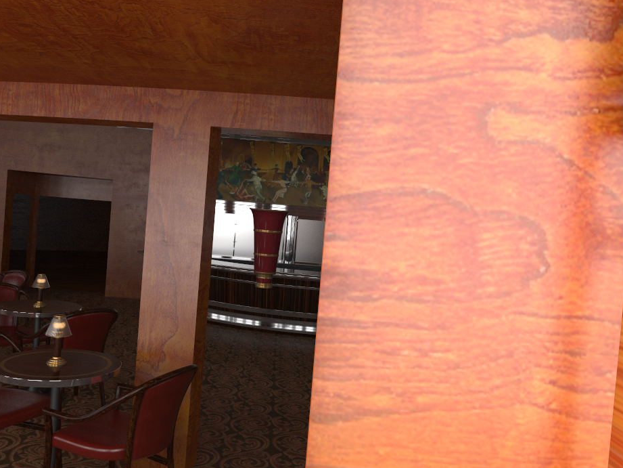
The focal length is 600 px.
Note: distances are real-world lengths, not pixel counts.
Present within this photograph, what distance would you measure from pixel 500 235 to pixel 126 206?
40.4ft

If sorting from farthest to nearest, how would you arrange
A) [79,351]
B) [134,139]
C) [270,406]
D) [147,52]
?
[134,139] → [270,406] → [79,351] → [147,52]

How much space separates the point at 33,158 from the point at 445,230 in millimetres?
12242

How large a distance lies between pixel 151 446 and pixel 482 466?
2233mm

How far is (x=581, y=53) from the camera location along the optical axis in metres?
0.93

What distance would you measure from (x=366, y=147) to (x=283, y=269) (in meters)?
9.51

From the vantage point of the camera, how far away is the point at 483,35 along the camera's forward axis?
930 mm

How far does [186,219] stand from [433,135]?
267 cm

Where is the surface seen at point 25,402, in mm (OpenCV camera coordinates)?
(-1561, 919, 3241)

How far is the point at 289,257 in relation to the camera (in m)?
13.0

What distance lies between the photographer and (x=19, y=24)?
2372mm

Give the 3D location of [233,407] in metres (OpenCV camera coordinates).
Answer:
(-0.63, 1.40, 4.84)

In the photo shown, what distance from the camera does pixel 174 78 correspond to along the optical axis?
3.15m

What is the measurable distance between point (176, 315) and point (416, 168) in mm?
2756

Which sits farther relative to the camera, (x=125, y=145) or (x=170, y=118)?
(x=125, y=145)

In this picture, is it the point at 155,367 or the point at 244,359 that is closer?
the point at 155,367

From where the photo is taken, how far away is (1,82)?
3598 millimetres

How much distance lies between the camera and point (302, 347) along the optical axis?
9.19m

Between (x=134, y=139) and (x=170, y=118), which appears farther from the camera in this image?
(x=134, y=139)

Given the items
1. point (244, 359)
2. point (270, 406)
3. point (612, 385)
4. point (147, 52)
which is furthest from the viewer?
point (244, 359)

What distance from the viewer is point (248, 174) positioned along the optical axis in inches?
507

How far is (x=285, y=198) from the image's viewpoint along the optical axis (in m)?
12.9

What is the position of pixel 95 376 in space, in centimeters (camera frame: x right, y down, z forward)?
(-106, 69, 291)
